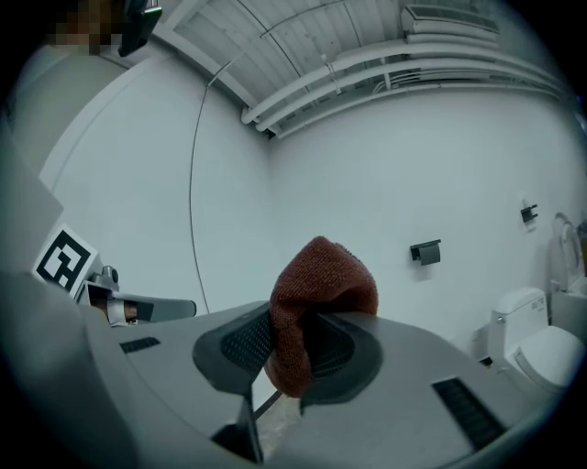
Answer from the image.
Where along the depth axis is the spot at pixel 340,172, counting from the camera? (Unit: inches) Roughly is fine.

42 inches.

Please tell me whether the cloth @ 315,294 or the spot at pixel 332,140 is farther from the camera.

The spot at pixel 332,140.

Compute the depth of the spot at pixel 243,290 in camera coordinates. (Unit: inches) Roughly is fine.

33 inches.

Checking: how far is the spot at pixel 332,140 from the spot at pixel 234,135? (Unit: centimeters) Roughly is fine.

91 centimeters.

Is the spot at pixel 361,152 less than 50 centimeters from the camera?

No.

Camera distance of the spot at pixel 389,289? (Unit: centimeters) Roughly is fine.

77 centimeters.

